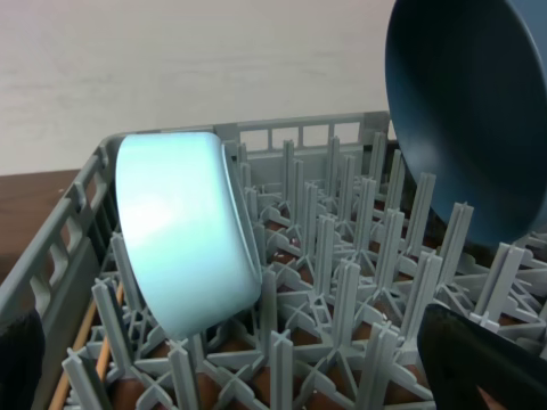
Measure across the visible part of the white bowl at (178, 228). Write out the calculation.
Physical size ≈ 10.0 cm
Edges: (178, 132), (198, 332)
Apparent size = sqrt((198 - 178)^2 + (332 - 132)^2) = 201 px
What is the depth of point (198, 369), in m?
0.262
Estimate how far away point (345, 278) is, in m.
0.241
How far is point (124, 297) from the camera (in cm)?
32.9
